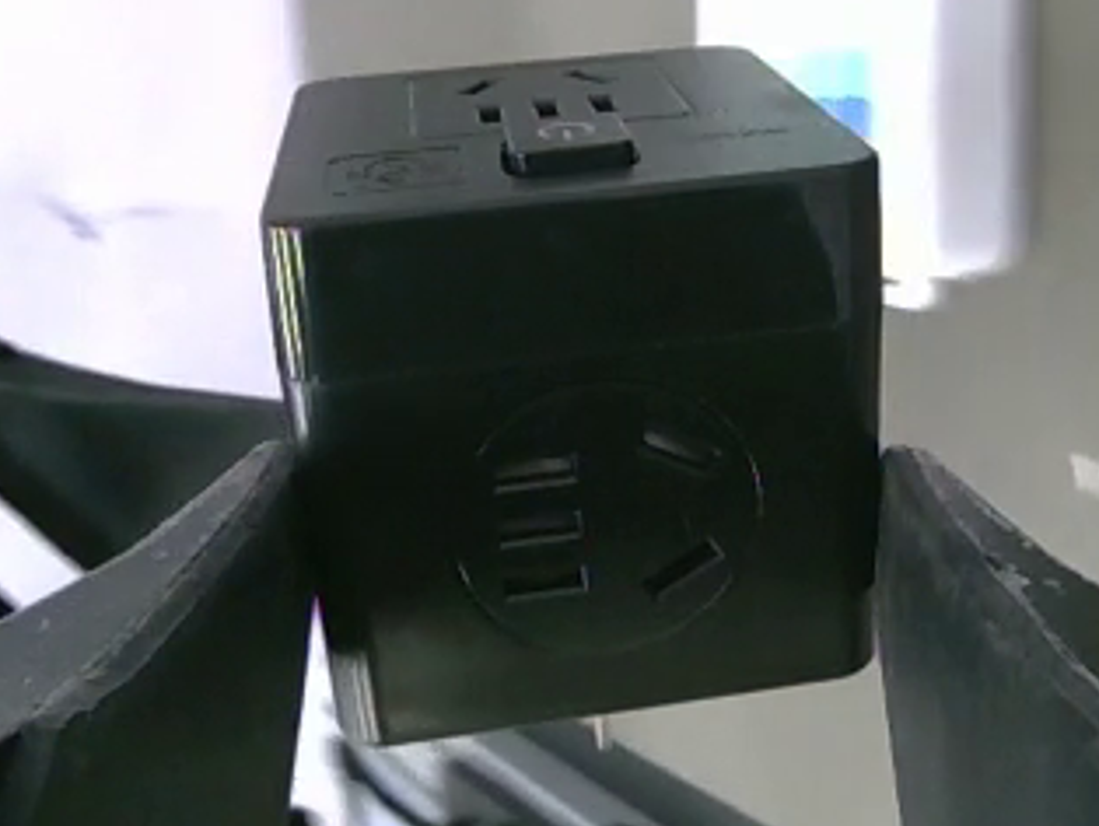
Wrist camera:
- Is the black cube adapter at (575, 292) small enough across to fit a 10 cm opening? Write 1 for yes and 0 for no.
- 1
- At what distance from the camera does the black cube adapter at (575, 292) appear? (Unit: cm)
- 12.9 cm.
